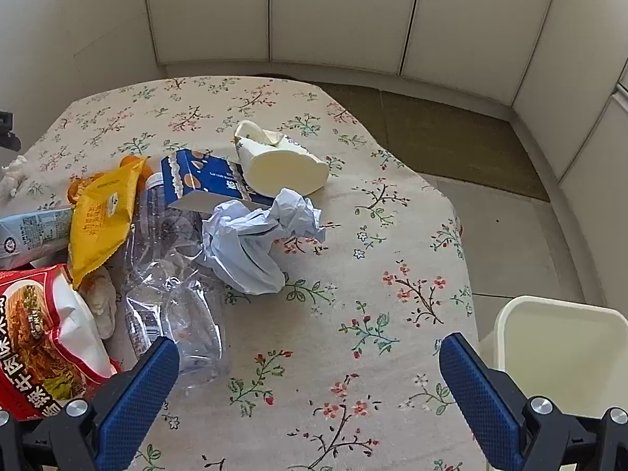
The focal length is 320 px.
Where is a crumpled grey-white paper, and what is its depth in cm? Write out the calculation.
Position in the image: (257, 239)
Endpoints: (221, 279), (296, 192)
Span in pixels = sqrt((296 - 221)**2 + (279 - 192)**2) = 115 px
Physical span ~ 7.1 cm
Distance = focal length * physical span / span in pixels = 320 * 7.1 / 115 = 19.8 cm
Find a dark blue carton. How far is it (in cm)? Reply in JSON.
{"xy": [195, 179], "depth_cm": 22.3}
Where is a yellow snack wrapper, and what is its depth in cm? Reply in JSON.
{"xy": [104, 218], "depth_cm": 22.0}
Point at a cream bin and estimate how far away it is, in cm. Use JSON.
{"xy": [571, 359], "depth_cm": 29.0}
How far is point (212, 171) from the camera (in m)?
0.244
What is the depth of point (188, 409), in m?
0.184
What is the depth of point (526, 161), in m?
0.799
